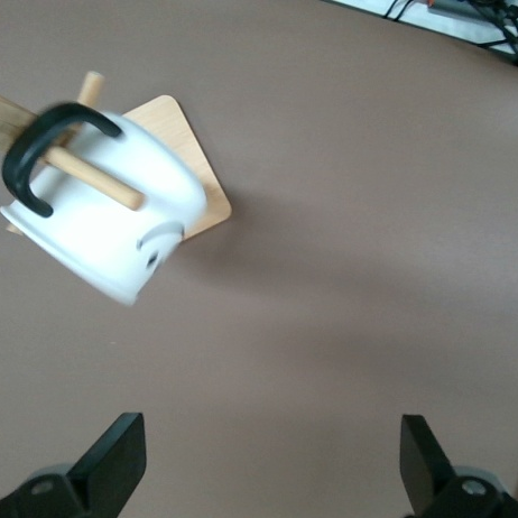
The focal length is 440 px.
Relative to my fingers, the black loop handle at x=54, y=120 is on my left.
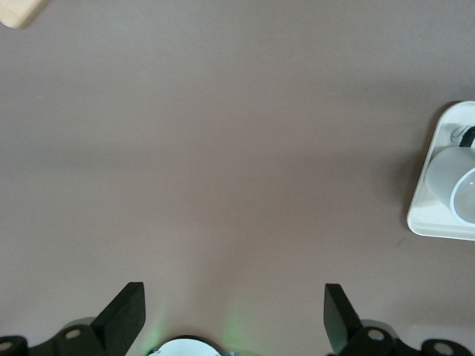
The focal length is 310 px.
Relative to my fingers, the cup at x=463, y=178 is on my right.
